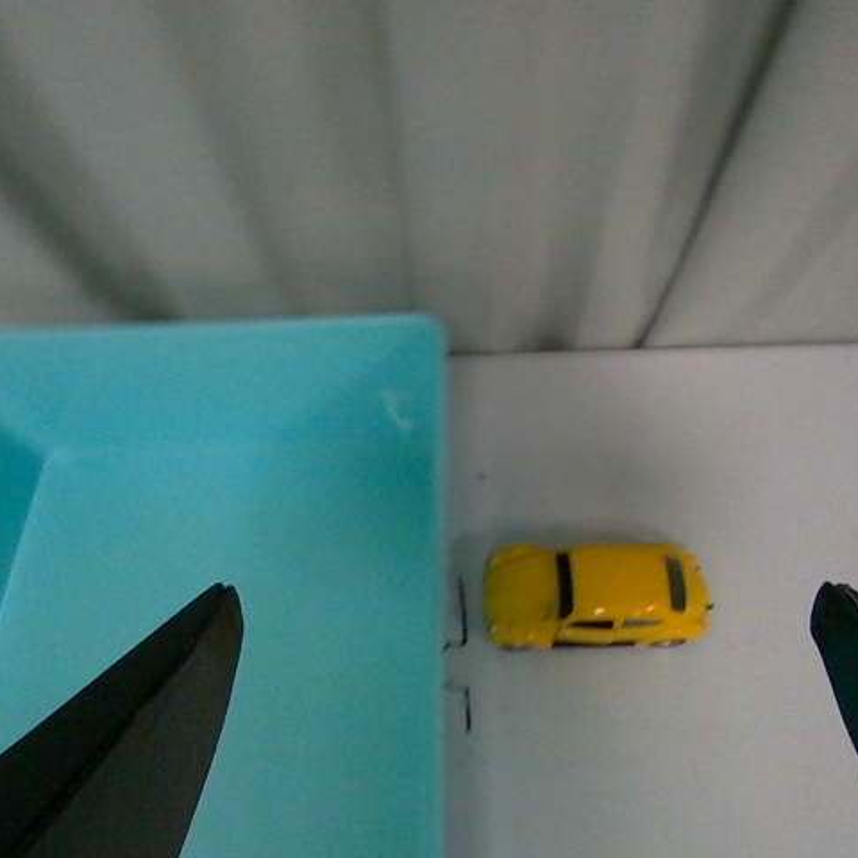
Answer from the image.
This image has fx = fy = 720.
Q1. to reach the toy seen at (597, 596) the gripper should move how much each direction in its frame
Use centimetres.
A1. right by 5.4 cm, down by 14.4 cm, forward by 15.6 cm

